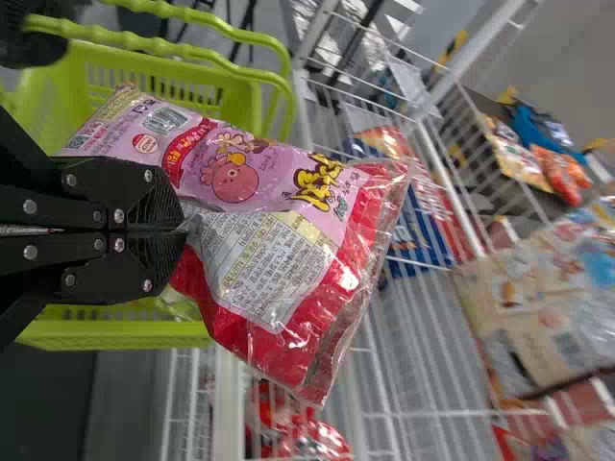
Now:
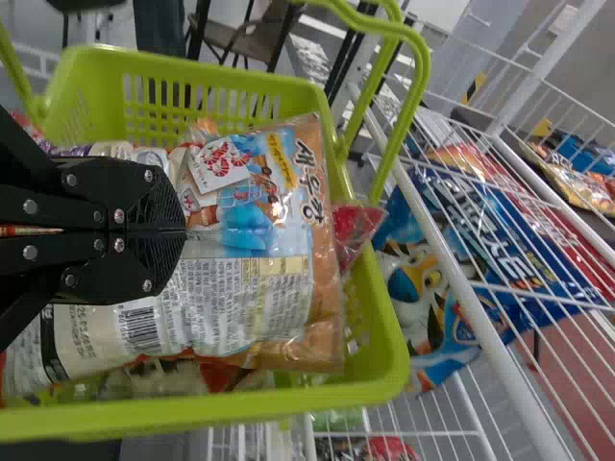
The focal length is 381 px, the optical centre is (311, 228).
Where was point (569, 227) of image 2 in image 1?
[447, 205]
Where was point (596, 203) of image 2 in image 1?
[526, 175]
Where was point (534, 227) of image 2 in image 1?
[422, 203]
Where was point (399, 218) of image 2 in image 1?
hidden
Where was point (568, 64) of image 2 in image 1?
[539, 35]
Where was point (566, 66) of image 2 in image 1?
[537, 36]
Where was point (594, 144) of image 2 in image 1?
[546, 117]
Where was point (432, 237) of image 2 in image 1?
hidden
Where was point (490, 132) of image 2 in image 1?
[415, 116]
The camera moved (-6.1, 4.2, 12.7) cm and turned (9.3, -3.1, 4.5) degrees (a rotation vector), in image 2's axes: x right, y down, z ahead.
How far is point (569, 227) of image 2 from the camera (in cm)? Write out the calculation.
Same point in image 1: (447, 205)
Lens distortion: small
Without the rotation = (447, 205) rotated by (-9.3, 3.1, -4.5) degrees = (471, 255)
Shift in x = 471 − 569 = -98 px
Pixels from centre = 471 − 311 = 160 px
Depth = (focal length × move right − pixels from centre × move ahead) ÷ shift = (381 × (-6.1) − 160 × 12.7) ÷ (-98) = (-2324.1 − 2032) ÷ (-98) = -4356.1 ÷ (-98) = 44.5 cm
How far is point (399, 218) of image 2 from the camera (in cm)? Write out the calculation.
Same point in image 1: hidden, so can't triangulate
Depth ≈ 52.0 cm
